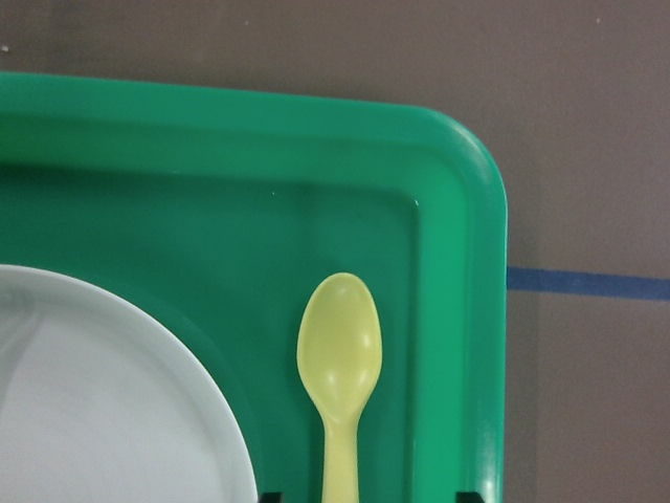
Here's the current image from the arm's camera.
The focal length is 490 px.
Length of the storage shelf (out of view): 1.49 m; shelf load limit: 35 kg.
Along the viewing direction, how far away is the spot at pixel (105, 196)? [millimetres] 188 mm.
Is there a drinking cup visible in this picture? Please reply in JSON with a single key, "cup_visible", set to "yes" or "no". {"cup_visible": "no"}
The spot at pixel (251, 114): less than 70 mm from camera? Reply YES or NO. NO.
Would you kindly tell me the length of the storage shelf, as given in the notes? The storage shelf is given as 1.49 m long.
How far is the spoon at (339, 367) from where the picture was taken? [millimetres] 182 mm.
please estimate depth for the spot at pixel (433, 112)
[millimetres] 175 mm.
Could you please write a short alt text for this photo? A tray holding a spoon and part of a white plate rests on a brownish-grey surface marked with a blue strip.
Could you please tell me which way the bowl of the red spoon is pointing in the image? The spoon is actually yellow rather than red, and its bowl points toward the top of the image.
